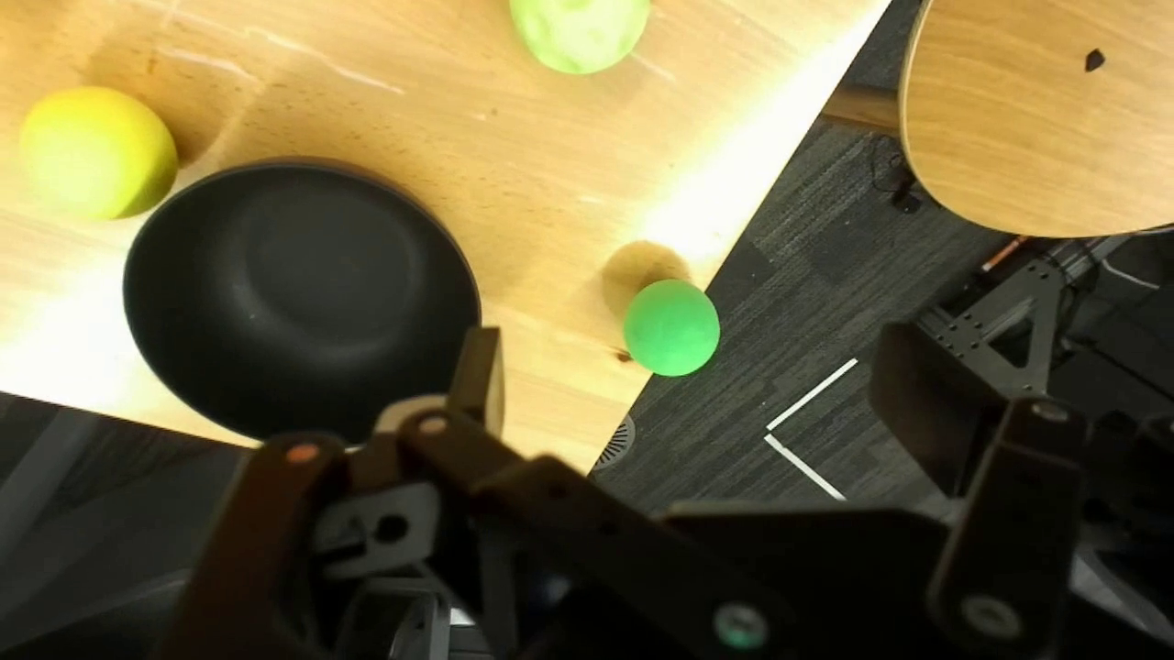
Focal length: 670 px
[request] As a diptych made by cutting this image in two, which panel omits the black bowl near x=299, y=290, left or right?
[reply] right
[request] In a coordinate system for this image where y increases upward, would the green ball near x=670, y=324 get a higher y value than the yellow ball near x=99, y=159?
[reply] no
[request] If the left half of the photo were blacked out, could you still see the yellow ball near x=99, y=159?
[reply] no
[request] If this photo were cropped to just its left half, would most of the black bowl near x=299, y=290 survive the crop?
[reply] yes
[request] If the green ball near x=670, y=324 were moved to the other side of the yellow ball near x=99, y=159, which way would it travel in the picture, left or right?
[reply] left
